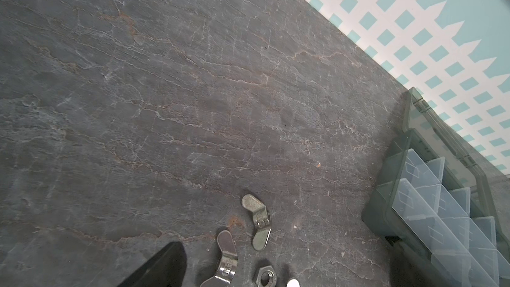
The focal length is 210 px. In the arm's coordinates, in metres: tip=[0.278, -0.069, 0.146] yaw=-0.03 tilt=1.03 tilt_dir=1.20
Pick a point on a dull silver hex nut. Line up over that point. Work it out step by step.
Dull silver hex nut: at (265, 275)
Going straight down, the gripper lands at: (213, 253)
Gap right in the picture ≈ 0.056 m
Gap up in the picture ≈ -0.019 m
Picture right, in the arm's axes = (cos(yaw), sin(yaw)) = (cos(-0.03), sin(-0.03)) = (1.000, -0.030)
Picture up, in the arm's axes = (-sin(yaw), cos(yaw)) = (0.030, 1.000)
Move = gap right × picture right + gap up × picture up = 0.056 × (1.000, -0.030) + (-0.019) × (0.030, 1.000) = (0.055, -0.021) m
Target = tip + move = (0.278, -0.069) + (0.055, -0.021) = (0.333, -0.090) m
Length of the move = √(0.055² + (-0.021)²) = 0.059 m
Lined up before the move (within 0.02 m)? 0.059 ≥ 0.02, so no
